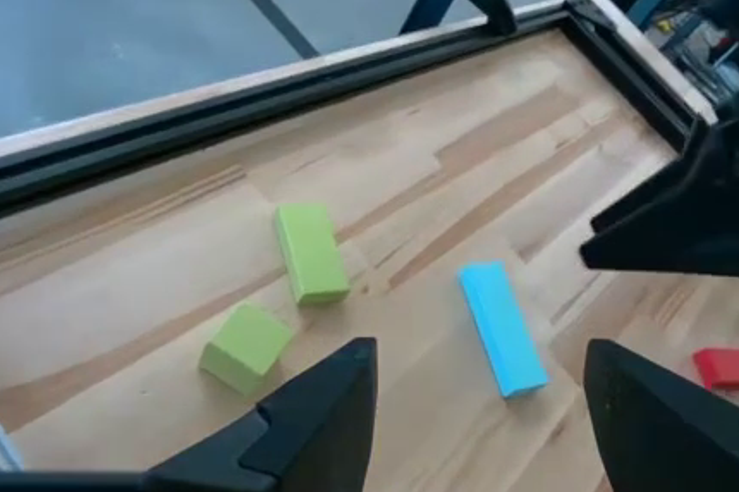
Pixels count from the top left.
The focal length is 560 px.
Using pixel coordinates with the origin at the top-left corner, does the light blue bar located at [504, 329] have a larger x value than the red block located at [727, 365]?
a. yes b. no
b

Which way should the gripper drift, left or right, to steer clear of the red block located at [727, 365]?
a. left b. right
a

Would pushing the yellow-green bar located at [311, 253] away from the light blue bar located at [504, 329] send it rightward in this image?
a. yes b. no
b

